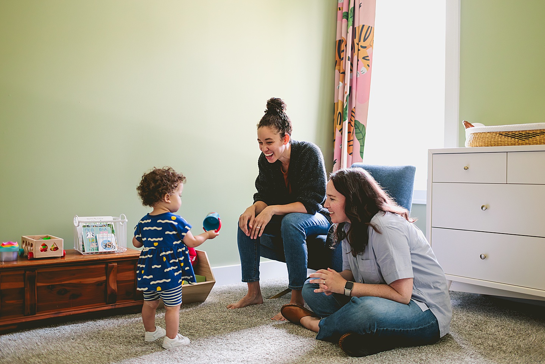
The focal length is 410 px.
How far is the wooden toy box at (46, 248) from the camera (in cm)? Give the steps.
Edge pixels: (21, 247), (63, 244)
True size ≈ 17.2 cm
Size in pixels = √((63 - 21)² + (247 - 244)²) = 42 px
Distance from the camera = focal length · true size / size in pixels = 410 · 17.2 / 42 = 167.9 cm
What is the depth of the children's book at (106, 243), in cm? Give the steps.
Edge pixels: (97, 242), (115, 242)
True size ≈ 8.3 cm
Size in pixels = 115 - 97 = 18 px
Distance from the camera = focal length · true size / size in pixels = 410 · 8.3 / 18 = 189.1 cm
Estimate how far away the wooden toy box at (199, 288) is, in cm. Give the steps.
Edge pixels: (205, 251), (184, 304)
True size ≈ 27.6 cm
Size in pixels = √((205 - 184)² + (304 - 251)²) = 57 px
Distance from the camera = focal length · true size / size in pixels = 410 · 27.6 / 57 = 198.5 cm
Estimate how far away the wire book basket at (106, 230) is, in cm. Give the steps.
Edge pixels: (74, 233), (126, 233)
True size ≈ 23.9 cm
Size in pixels = 126 - 74 = 52 px
Distance from the camera = focal length · true size / size in pixels = 410 · 23.9 / 52 = 188.4 cm
